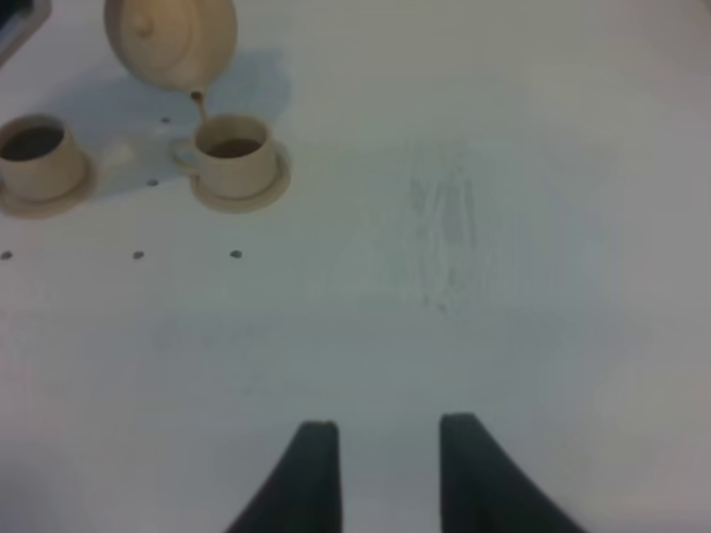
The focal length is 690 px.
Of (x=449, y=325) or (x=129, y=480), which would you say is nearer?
(x=129, y=480)

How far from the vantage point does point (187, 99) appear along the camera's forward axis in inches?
23.32

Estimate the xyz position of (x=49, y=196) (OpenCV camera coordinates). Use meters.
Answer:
(-0.217, -0.049, 0.497)

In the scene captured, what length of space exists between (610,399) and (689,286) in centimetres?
10.4

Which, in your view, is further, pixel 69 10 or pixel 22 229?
pixel 69 10

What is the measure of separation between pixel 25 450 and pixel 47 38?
433mm

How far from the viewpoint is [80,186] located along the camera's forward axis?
1.686ft

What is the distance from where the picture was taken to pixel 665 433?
0.350 ft

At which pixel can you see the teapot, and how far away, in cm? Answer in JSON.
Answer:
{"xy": [174, 38], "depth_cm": 43.0}

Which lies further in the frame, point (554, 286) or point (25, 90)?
point (25, 90)

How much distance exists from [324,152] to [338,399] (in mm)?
219

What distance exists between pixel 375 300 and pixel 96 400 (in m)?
0.18

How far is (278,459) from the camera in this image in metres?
0.37

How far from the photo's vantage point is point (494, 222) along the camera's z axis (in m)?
0.48

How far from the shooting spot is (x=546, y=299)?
439 millimetres

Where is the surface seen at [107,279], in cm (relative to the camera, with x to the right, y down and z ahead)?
(-16.4, 0.9, 46.4)

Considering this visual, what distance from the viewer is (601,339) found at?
0.42 m

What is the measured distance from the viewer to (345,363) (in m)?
0.41
